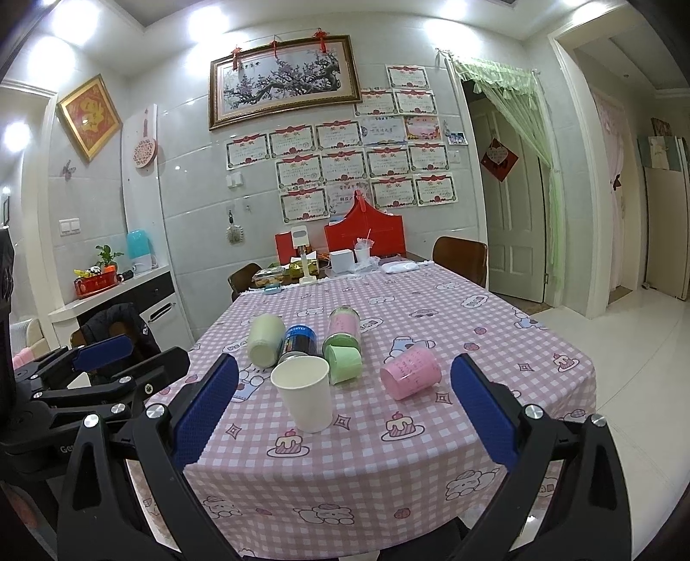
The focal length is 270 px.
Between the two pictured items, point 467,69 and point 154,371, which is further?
point 467,69

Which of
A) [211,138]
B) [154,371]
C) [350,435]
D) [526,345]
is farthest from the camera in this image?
[211,138]

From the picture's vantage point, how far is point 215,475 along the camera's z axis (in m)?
0.239

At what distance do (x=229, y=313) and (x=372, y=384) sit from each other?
617mm

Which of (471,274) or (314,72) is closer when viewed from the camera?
(471,274)

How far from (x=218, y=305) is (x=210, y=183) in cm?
79.2

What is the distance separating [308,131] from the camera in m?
1.408

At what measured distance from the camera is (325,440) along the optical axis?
291 mm

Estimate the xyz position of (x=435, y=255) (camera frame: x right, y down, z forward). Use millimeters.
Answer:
(470, -131, 1312)

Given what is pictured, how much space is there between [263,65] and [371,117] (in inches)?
32.01

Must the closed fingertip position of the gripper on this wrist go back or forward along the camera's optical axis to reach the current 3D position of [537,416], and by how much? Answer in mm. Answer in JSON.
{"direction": "back", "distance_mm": 68}

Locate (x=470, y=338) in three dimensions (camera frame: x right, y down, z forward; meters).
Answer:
(0.246, 0.112, 0.471)

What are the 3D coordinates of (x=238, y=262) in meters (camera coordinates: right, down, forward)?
(-0.653, -0.115, 1.559)

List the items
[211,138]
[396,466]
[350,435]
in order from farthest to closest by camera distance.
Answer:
[211,138], [350,435], [396,466]

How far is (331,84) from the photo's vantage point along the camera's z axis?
132.1cm

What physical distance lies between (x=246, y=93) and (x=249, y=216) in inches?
32.47

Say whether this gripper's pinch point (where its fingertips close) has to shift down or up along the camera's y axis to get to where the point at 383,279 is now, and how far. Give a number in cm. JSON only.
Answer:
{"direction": "up", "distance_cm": 4.2}

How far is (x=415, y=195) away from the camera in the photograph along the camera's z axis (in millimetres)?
1547

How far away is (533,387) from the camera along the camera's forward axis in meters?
0.291

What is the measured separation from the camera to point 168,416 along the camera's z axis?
65mm

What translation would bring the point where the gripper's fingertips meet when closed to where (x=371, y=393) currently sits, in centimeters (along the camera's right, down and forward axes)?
(4.0, 13.2, 24.6)

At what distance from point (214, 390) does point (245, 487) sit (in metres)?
0.276

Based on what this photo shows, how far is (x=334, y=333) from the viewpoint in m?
0.450

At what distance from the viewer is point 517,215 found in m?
2.031

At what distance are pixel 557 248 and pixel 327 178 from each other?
195.7 centimetres

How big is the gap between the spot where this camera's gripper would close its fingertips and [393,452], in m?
0.212

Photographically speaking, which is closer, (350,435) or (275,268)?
(350,435)
